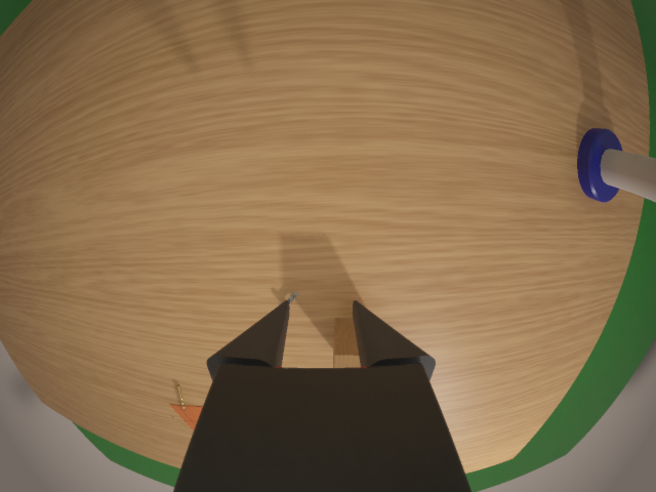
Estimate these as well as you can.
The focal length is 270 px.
depth at the spot at pixel (423, 196) ... 233 mm
range to the spot at pixel (582, 233) ... 239 mm
the spot at pixel (246, 30) → the spot at pixel (374, 302) length ... 292 mm
closer one (the spot at pixel (147, 247), the spot at pixel (246, 30)) ... the spot at pixel (246, 30)
the spot at pixel (301, 221) camera distance ... 244 mm
camera depth of the spot at pixel (328, 148) ... 220 mm
the spot at pixel (374, 302) camera distance ... 274 mm
